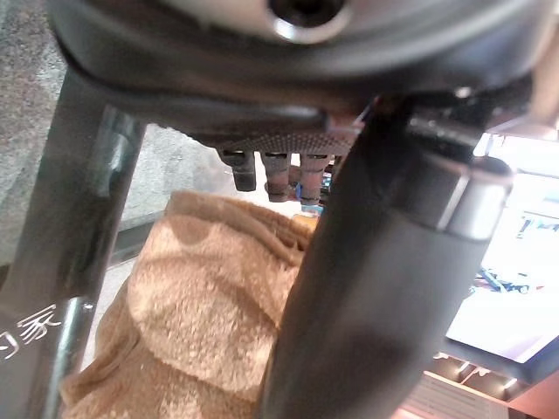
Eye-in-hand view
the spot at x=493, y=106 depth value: 5.4 centimetres
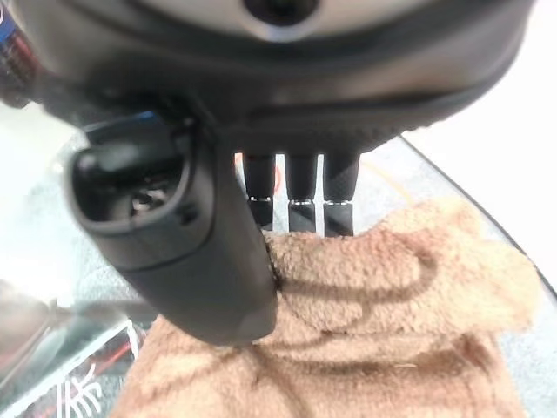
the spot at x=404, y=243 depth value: 8.3 centimetres
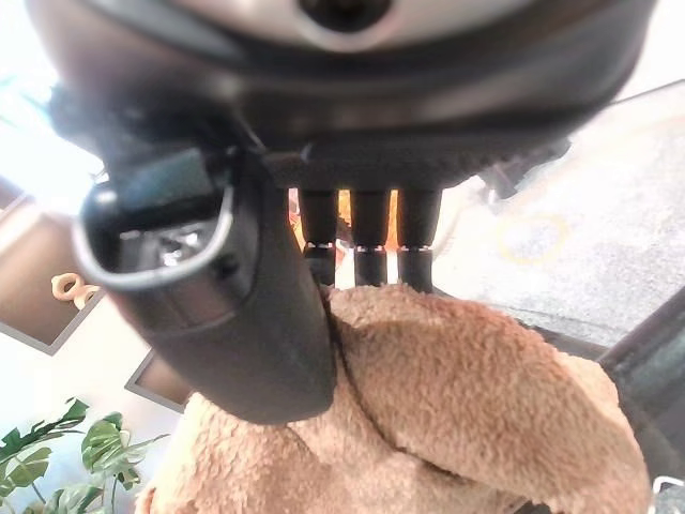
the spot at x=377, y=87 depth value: 4.9 centimetres
